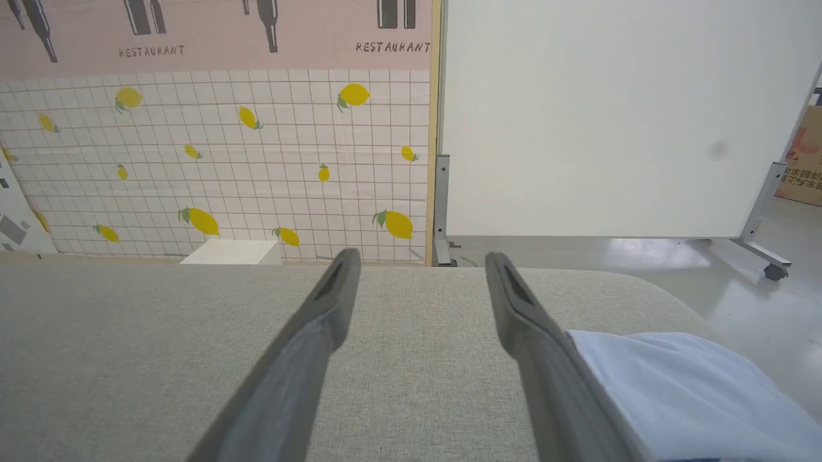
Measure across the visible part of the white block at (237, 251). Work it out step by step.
Physical span ≈ 24.4 cm
Opposite edges: (193, 251), (279, 252)
Span in the image = √((279 − 193)² + (252 − 251)²) = 86 px
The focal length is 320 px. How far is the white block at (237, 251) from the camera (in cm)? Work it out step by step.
Distance from the camera = focal length × physical span ÷ span in the image = 320 × 24.4 ÷ 86 = 90.8 cm
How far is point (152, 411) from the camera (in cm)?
23.5
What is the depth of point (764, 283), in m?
1.038
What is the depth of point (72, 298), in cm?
36.7
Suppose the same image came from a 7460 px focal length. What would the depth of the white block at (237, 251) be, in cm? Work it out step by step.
Distance from the camera = focal length × physical span ÷ span in the image = 7460 × 24.4 ÷ 86 = 2116.6 cm
